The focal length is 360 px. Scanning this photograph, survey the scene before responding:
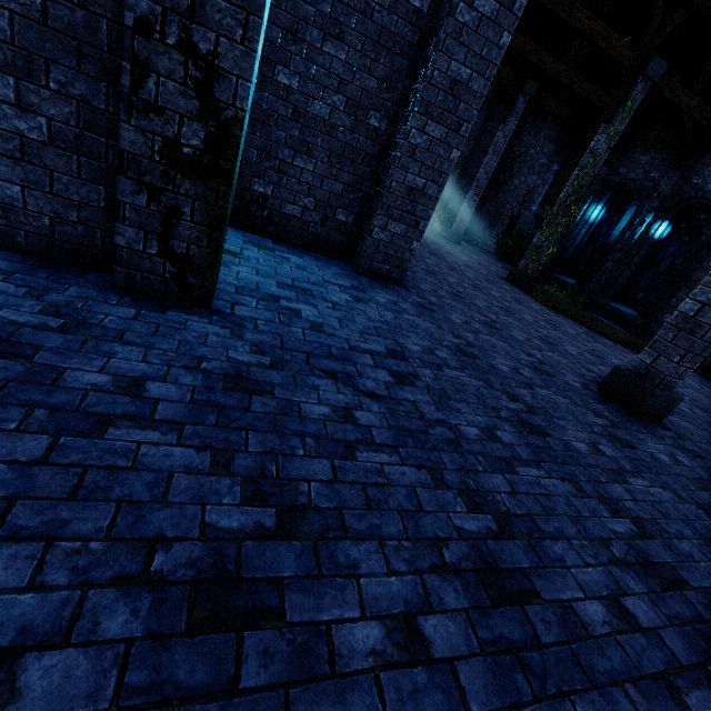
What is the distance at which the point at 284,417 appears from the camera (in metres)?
2.56

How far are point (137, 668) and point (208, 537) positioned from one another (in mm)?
504

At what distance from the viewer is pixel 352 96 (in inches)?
217

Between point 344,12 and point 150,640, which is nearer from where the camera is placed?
point 150,640

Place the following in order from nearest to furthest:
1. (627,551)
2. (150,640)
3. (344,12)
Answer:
(150,640)
(627,551)
(344,12)

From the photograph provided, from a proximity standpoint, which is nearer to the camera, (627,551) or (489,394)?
(627,551)

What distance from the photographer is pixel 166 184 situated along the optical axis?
9.34 feet

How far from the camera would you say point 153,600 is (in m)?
1.40

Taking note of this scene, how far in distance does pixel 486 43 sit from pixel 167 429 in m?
6.50

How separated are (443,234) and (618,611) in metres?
18.9

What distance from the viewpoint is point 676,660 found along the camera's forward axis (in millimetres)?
2010

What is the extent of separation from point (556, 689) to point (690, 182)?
16420 mm

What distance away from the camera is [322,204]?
20.6 feet

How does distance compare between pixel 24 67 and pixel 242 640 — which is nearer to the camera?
pixel 242 640

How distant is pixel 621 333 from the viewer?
1073cm

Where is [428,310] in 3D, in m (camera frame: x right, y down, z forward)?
(1.26, -0.78, 6.18)

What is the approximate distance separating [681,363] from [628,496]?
9.33 feet

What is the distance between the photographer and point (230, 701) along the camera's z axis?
4.05 ft

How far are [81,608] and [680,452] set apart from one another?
6356mm

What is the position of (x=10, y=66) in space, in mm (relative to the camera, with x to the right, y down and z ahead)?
(-2437, -2045, 2512)

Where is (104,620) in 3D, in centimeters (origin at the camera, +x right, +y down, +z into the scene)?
(-91, 97, 130)

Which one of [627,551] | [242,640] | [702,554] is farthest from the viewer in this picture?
[702,554]

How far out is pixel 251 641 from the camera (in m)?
1.40
